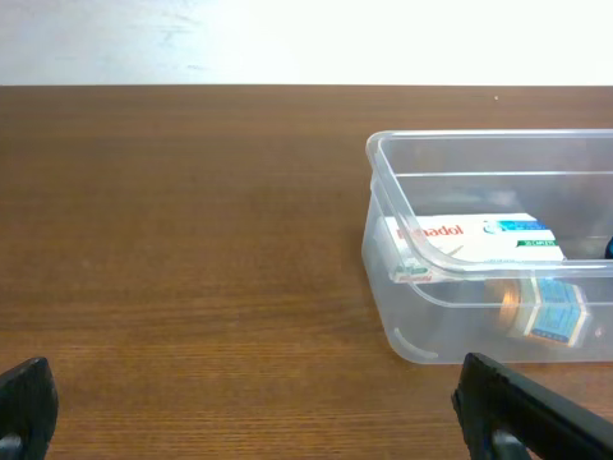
**Question:** How far the fingers are from the container at 572,178?
**Answer:** About 0.328 meters.

